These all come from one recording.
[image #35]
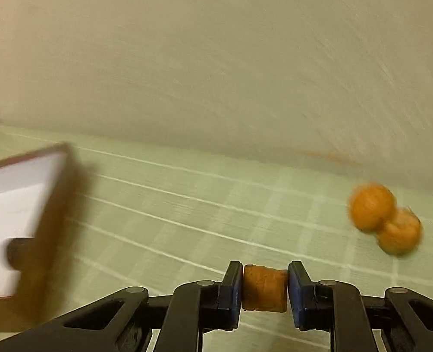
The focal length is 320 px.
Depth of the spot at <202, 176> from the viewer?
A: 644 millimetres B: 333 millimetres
B

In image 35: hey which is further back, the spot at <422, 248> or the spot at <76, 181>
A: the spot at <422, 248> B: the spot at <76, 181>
B

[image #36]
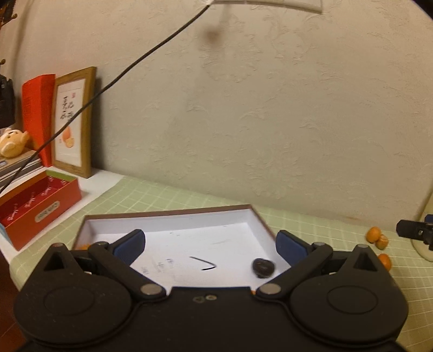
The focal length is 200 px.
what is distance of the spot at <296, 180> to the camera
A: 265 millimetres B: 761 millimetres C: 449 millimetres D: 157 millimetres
C

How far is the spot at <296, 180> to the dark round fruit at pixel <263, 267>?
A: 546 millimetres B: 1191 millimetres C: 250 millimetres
C

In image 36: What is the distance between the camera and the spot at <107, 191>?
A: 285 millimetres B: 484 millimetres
B

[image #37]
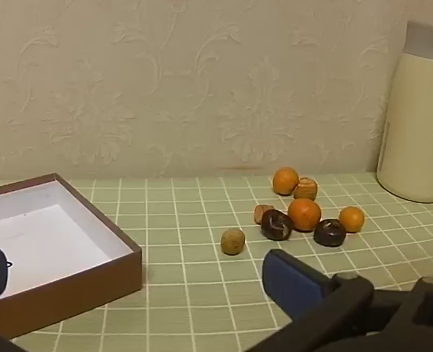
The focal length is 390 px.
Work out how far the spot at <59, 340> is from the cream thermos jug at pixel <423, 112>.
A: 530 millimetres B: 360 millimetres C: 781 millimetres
A

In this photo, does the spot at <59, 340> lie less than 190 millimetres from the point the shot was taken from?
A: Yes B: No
B

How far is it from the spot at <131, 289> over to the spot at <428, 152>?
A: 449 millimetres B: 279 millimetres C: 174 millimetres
A

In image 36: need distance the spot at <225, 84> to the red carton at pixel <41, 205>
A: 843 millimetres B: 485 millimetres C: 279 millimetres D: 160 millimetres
B

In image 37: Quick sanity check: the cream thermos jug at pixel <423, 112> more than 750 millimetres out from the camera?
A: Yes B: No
B

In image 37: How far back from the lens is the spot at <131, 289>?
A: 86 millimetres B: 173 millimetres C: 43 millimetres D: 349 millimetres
D

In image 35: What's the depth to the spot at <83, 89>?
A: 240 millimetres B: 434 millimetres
B

